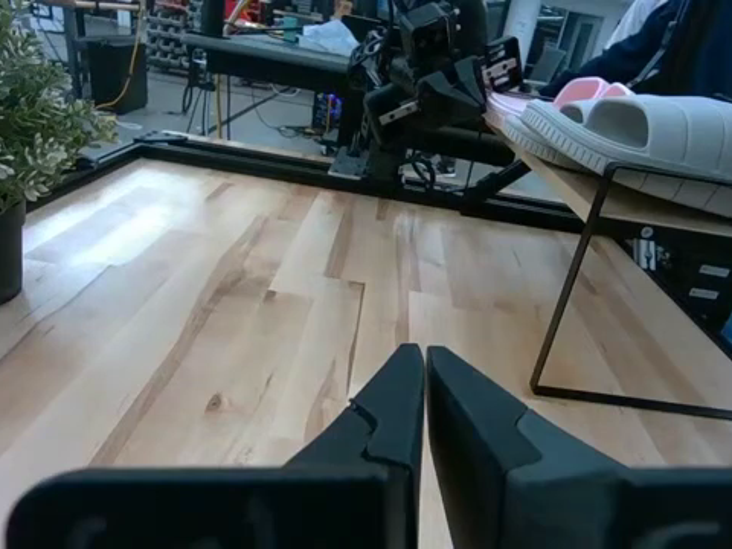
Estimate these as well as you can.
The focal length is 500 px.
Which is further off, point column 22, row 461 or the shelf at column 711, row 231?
the shelf at column 711, row 231

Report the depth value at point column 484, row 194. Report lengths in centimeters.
79.0 cm

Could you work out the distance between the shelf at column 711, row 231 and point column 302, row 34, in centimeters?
142.2 cm

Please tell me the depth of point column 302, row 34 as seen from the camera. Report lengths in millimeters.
1495 mm

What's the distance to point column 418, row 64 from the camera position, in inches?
21.4 in

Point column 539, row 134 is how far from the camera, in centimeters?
40.9 cm

